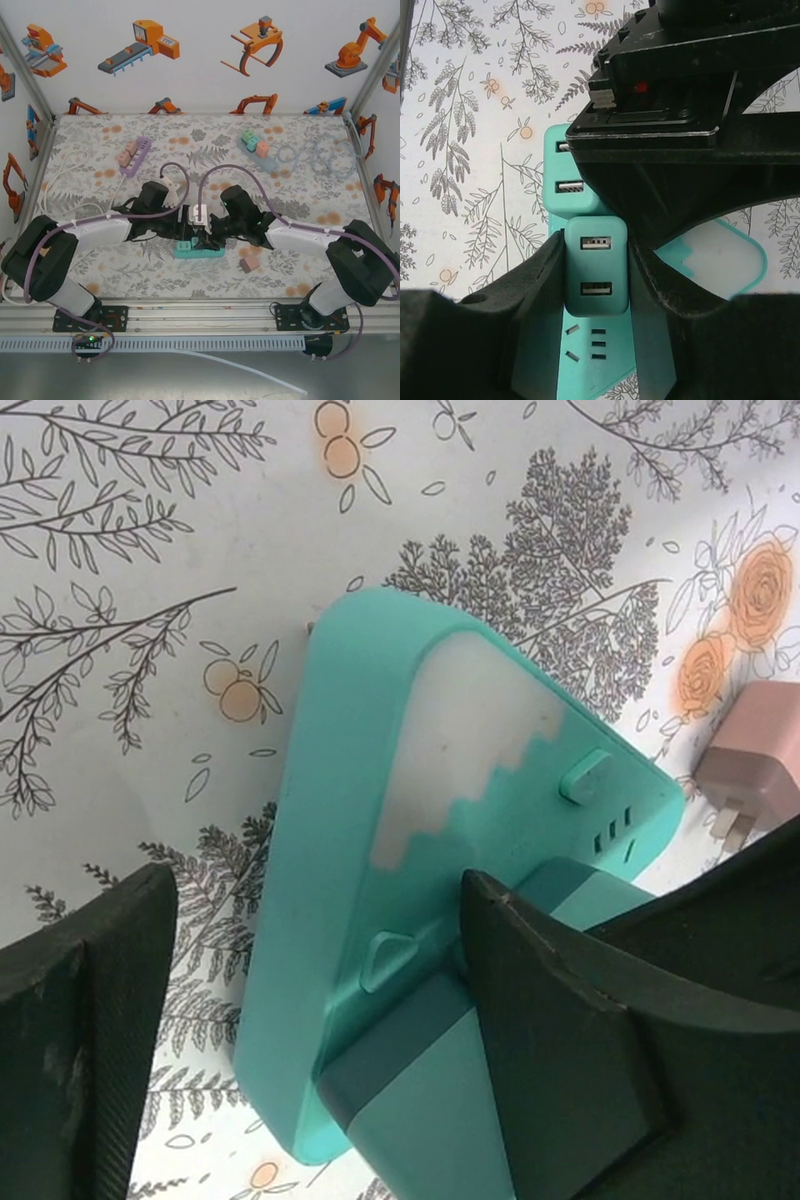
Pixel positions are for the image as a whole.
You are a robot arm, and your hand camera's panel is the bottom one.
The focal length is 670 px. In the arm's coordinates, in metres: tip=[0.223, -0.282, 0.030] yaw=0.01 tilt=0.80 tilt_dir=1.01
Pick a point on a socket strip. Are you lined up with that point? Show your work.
Socket strip: at (452, 713)
Spot straight below the gripper: (314, 881)
Offset right in the picture ≈ 0.014 m
Offset up in the picture ≈ 0.039 m
Picture right, in the arm's axes = (cos(yaw), sin(yaw)) = (cos(0.01), sin(0.01)) = (1.000, 0.010)
Picture up, in the arm's axes = (-sin(yaw), cos(yaw)) = (-0.010, 1.000)
Move = offset right × picture right + offset up × picture up = 0.014 × (1.000, 0.010) + 0.039 × (-0.010, 1.000) = (0.014, 0.039) m
New position = tip + move = (0.223, -0.282) + (0.014, 0.039) = (0.237, -0.243) m
Distance to move = √(0.014² + 0.039²) = 0.041 m
Lined up (within 0.02 m)? 0.041 ≥ 0.02, so no
